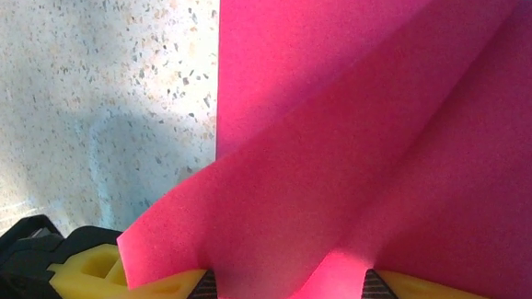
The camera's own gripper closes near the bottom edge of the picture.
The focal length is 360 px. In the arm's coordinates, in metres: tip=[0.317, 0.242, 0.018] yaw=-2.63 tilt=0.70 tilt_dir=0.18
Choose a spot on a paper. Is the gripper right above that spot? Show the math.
Paper: at (355, 179)
Where the gripper would land: (297, 283)
Offset right in the picture ≈ 0.014 m
Offset up in the picture ≈ 0.030 m
Picture right, in the arm's axes = (cos(yaw), sin(yaw)) = (cos(-2.63), sin(-2.63)) = (-0.872, -0.490)
Picture up, in the arm's axes = (-sin(yaw), cos(yaw)) = (0.490, -0.872)
Move = offset right * picture right + offset up * picture up = 0.014 * (-0.872, -0.490) + 0.030 * (0.490, -0.872) = (0.002, -0.033) m
Goal = tip + move = (0.317, 0.242) + (0.002, -0.033) = (0.319, 0.209) m
Distance to move = sqrt(0.002^2 + (-0.033)^2) = 0.033 m
Lined up (within 0.02 m)? 0.033 >= 0.02, so no
